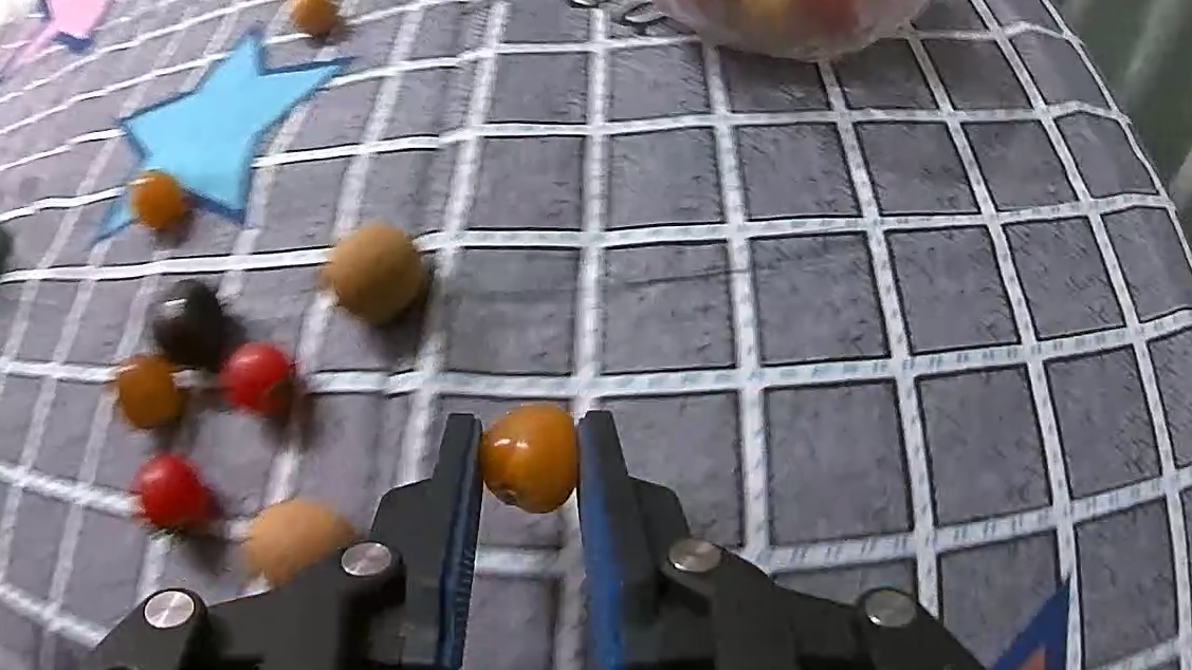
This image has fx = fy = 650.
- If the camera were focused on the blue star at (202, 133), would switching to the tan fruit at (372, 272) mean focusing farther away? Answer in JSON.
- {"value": "no"}
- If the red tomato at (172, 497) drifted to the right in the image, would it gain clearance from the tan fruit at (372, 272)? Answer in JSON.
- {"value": "no"}
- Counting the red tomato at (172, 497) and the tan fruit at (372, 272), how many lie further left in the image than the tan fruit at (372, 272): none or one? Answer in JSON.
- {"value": "one"}
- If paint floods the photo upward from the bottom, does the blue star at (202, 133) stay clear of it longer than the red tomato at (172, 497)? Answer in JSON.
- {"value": "yes"}
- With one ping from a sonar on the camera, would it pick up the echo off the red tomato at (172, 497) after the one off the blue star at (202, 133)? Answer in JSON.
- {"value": "no"}
